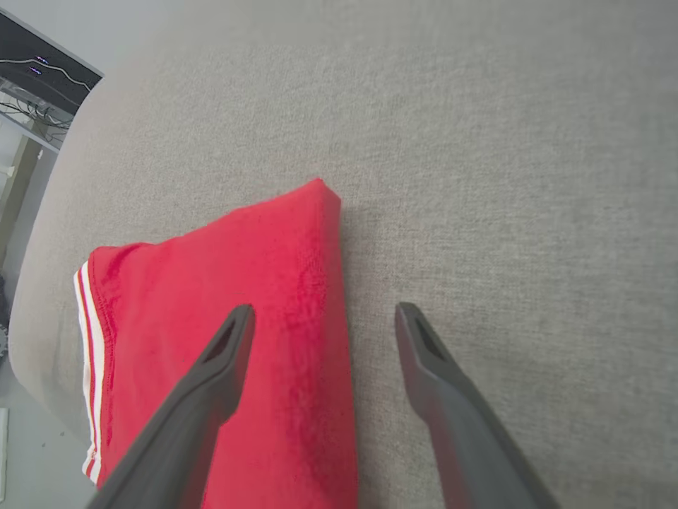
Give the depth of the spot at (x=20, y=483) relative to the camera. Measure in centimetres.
101.0 cm
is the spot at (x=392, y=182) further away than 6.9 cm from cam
yes
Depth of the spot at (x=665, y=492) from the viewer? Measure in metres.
0.089 m
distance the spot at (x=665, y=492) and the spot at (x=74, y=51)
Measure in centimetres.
111.9 cm
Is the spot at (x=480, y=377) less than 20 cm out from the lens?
yes
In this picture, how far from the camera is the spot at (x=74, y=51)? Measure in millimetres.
784 mm
